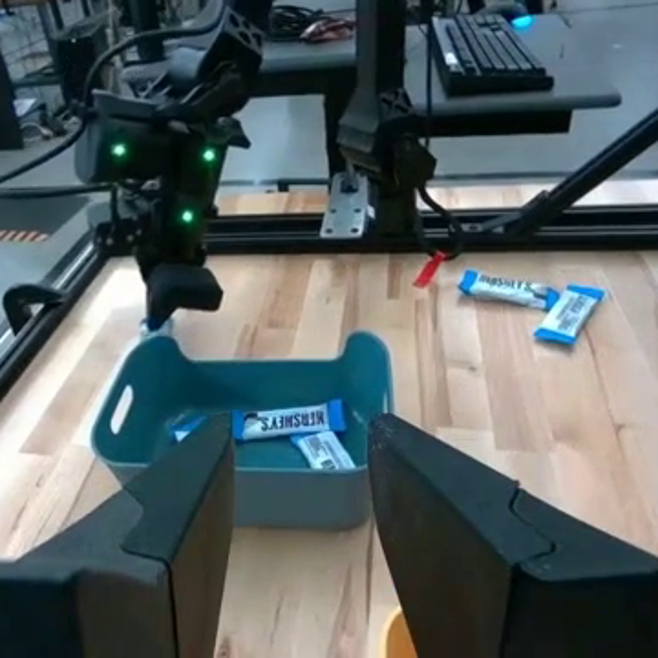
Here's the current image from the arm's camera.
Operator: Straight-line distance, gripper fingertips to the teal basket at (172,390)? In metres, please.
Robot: 0.399
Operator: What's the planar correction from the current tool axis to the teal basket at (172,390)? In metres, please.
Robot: left by 0.075; down by 0.160
